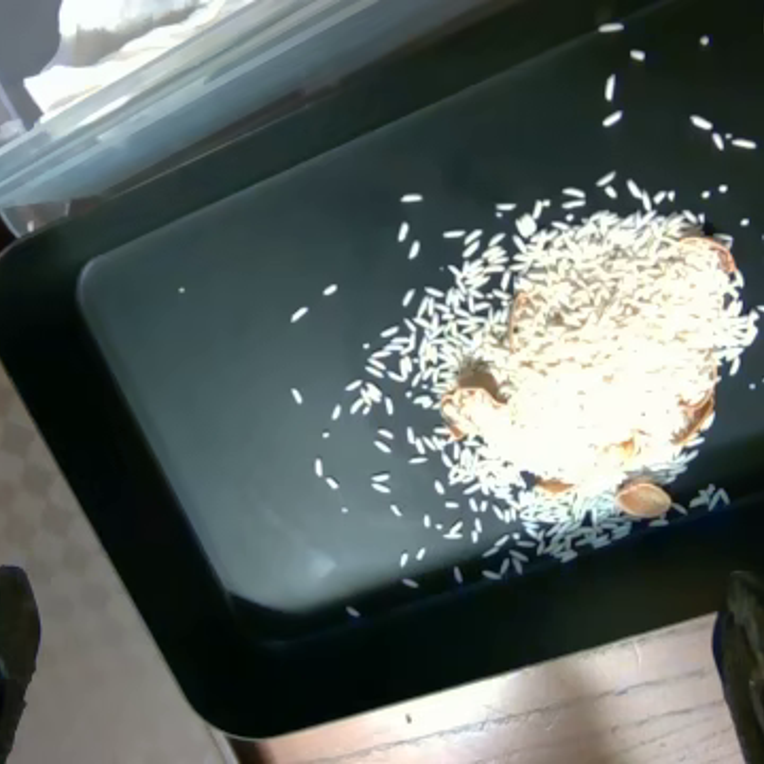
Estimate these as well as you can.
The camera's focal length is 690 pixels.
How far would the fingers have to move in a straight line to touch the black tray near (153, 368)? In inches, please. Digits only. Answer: 7.1
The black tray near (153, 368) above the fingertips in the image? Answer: yes
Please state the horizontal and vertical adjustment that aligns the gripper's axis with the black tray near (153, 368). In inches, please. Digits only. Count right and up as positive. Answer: -3.1, -1.2
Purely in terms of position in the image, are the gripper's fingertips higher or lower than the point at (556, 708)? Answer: higher
